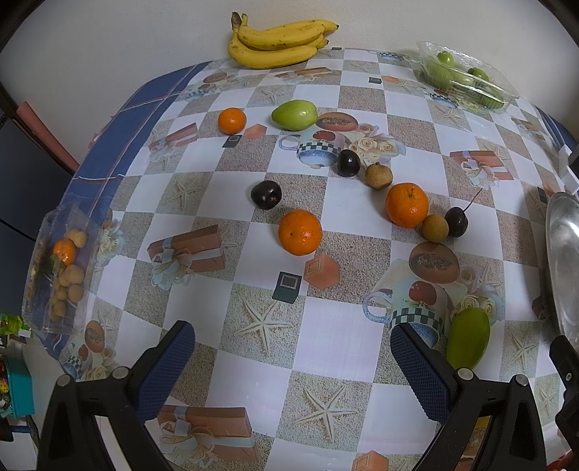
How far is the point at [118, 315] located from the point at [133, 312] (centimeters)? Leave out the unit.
2.9
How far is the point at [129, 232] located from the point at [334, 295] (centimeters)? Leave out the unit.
26.4
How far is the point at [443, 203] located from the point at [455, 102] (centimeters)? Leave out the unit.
22.8
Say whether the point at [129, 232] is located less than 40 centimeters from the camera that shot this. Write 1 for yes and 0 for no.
1
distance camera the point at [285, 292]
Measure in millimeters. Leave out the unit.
195
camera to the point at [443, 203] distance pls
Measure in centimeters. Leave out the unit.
20.7
